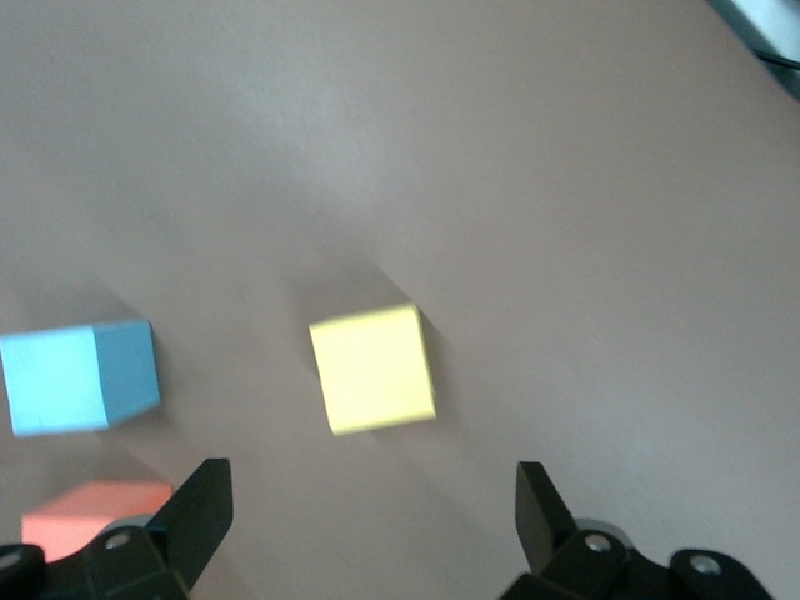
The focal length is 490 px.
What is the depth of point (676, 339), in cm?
32.2
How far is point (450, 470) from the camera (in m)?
0.338
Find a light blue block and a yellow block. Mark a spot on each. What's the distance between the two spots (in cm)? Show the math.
Light blue block: at (84, 378), depth ≈ 28.8 cm
Yellow block: at (370, 353), depth ≈ 27.3 cm
Offset in the image plane ≈ 17.4 cm
Depth offset = 28.8 - 27.3 = 1.5 cm
Distance = √(offset in the image plane² + depth offset²) = √(17.4² + 1.5²) = 17.5 cm
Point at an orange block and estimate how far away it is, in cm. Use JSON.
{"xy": [65, 524], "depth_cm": 29.5}
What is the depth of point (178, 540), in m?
0.117
